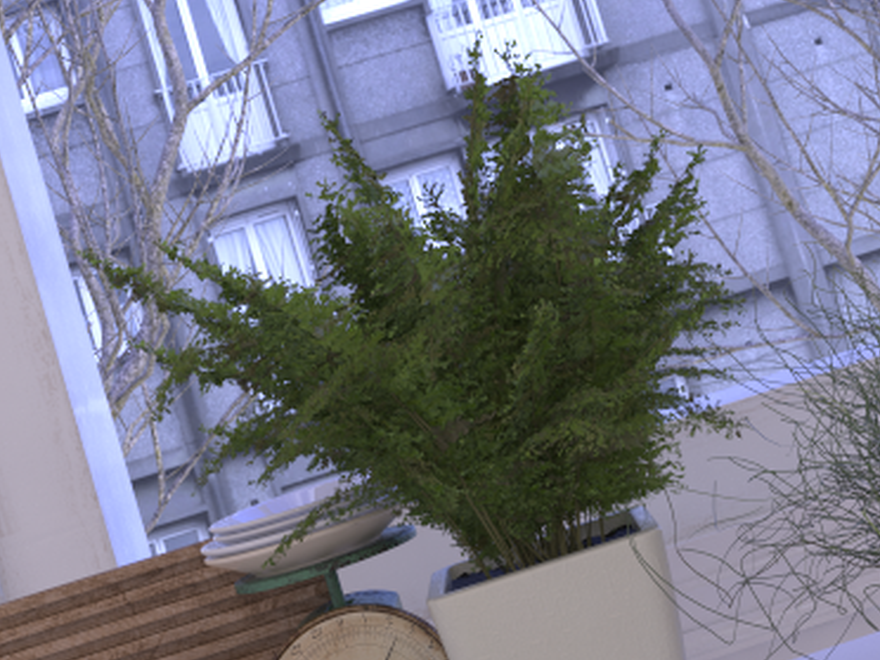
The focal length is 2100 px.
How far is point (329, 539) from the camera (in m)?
1.55
